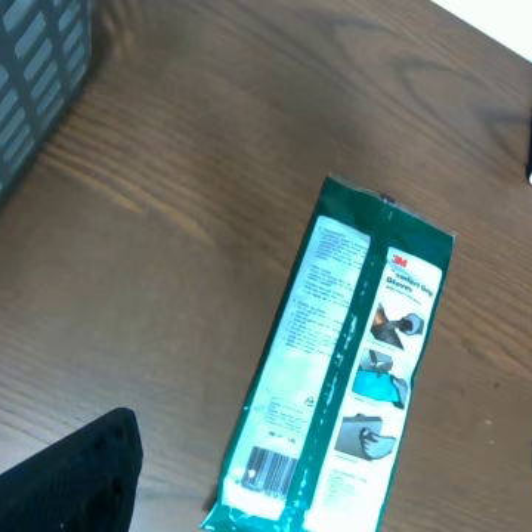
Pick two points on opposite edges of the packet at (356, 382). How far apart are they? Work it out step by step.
Actual size ≈ 13.1 cm
Edges: (264, 351), (410, 401)
Apparent size = sqrt((410 - 264)^2 + (401 - 351)^2) = 154 px
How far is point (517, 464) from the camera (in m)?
0.444
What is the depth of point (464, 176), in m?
0.492
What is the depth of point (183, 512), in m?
0.348
